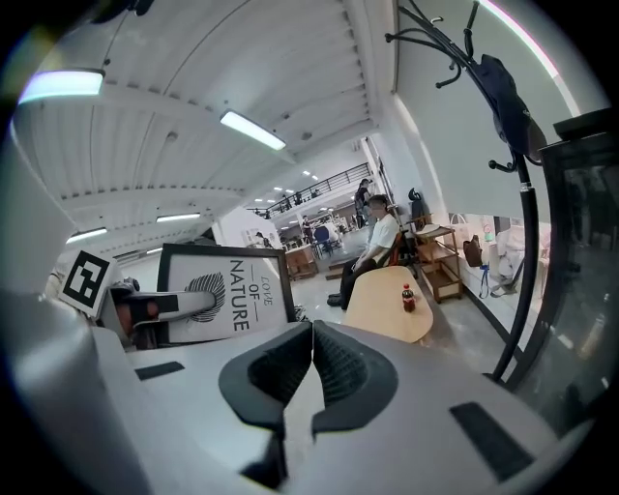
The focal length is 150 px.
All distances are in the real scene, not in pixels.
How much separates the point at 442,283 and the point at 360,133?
318.9 centimetres

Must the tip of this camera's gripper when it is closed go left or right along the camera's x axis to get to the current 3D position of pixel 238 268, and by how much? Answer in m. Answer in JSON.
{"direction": "left", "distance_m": 0.107}

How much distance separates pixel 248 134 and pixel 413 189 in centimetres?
246.2

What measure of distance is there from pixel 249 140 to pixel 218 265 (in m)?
2.971

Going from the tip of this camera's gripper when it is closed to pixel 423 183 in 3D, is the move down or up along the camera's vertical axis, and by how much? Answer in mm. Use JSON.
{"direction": "up", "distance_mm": 926}

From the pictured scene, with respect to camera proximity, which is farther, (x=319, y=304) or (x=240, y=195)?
(x=240, y=195)

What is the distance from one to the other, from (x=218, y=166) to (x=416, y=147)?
3.514 metres

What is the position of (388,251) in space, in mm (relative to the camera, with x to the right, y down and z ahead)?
(836, 31, 1503)

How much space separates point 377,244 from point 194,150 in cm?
313.0

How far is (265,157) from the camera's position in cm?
287.5

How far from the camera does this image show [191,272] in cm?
17.0

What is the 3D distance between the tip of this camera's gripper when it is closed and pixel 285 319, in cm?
15.8

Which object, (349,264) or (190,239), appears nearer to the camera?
(349,264)

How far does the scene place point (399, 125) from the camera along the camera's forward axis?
1492 mm

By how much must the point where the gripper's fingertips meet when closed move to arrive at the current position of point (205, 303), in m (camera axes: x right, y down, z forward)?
(-0.133, 0.018, 0.055)

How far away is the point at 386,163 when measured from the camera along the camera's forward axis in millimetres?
3191

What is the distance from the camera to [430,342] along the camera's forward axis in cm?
84.6

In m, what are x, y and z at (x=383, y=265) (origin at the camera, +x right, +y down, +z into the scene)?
(0.804, 0.184, 1.551)

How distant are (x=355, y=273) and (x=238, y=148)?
2.920 meters

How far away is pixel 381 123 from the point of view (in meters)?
2.113

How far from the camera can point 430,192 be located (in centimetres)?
155.7

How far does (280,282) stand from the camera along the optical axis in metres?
0.255

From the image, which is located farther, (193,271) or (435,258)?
(435,258)

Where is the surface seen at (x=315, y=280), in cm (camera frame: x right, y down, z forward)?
(8.4, 72.8, 329.6)

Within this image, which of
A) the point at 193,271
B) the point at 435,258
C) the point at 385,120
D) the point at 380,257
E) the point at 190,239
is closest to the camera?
the point at 193,271

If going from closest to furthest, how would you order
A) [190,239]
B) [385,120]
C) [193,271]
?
[193,271] < [385,120] < [190,239]

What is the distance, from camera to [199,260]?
0.595ft
